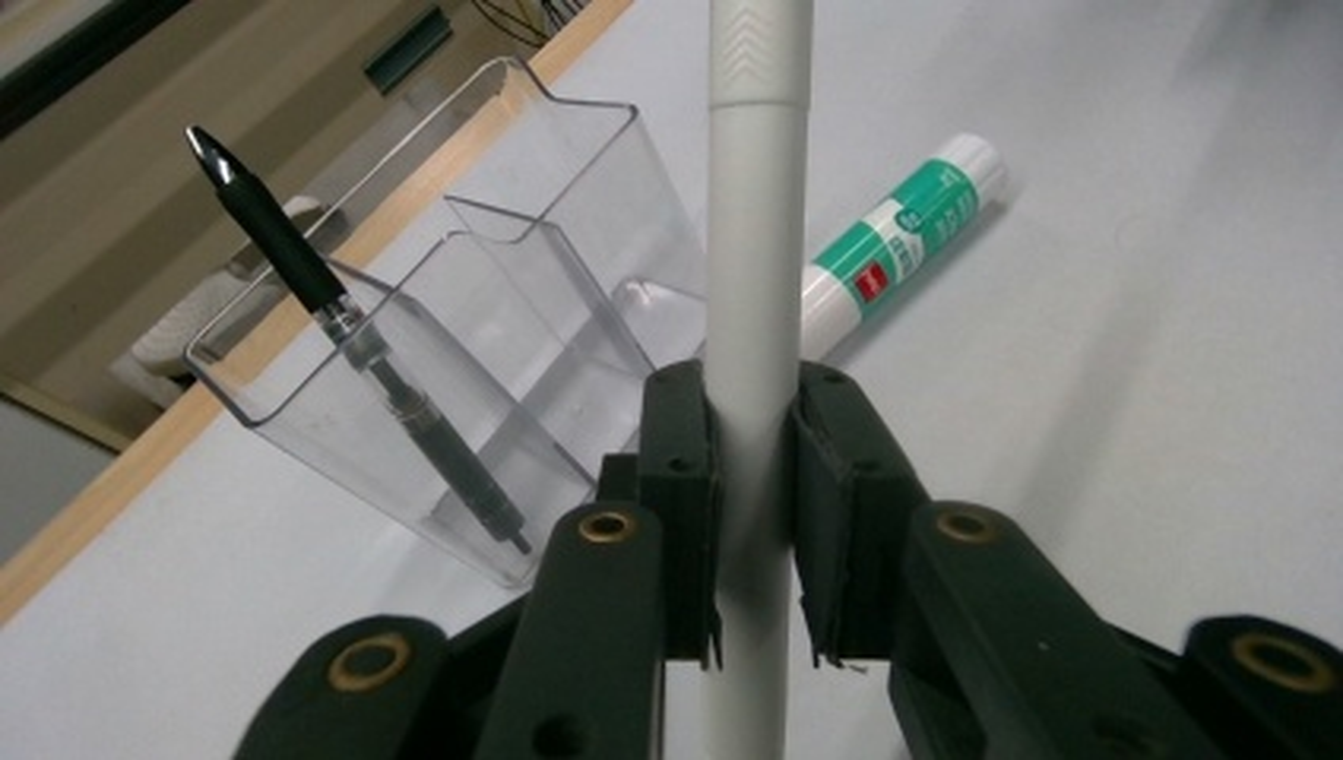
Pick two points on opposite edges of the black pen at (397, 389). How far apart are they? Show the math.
Actual size ≈ 14.6 cm
Edge pixels: (191, 128), (527, 553)
Size in pixels = sqrt((527 - 191)^2 + (553 - 128)^2) = 542 px
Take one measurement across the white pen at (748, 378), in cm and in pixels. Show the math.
Actual size ≈ 1.2 cm
Edge pixels: (704, 378), (796, 380)
Size in pixels = sqrt((796 - 704)^2 + (380 - 378)^2) = 92 px
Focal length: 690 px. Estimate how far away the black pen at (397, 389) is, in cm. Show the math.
Depth = focal length * actual size / size in pixels = 690 * 14.6 / 542 = 18.6 cm
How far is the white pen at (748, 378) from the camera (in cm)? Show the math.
Depth = focal length * actual size / size in pixels = 690 * 1.2 / 92 = 9.0 cm
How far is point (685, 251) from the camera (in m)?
0.228
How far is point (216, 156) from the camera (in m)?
0.174
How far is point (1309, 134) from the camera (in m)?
0.206
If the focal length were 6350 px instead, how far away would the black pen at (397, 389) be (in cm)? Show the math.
Depth = focal length * actual size / size in pixels = 6350 * 14.6 / 542 = 171.1 cm
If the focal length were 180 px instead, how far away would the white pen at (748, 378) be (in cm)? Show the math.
Depth = focal length * actual size / size in pixels = 180 * 1.2 / 92 = 2.3 cm
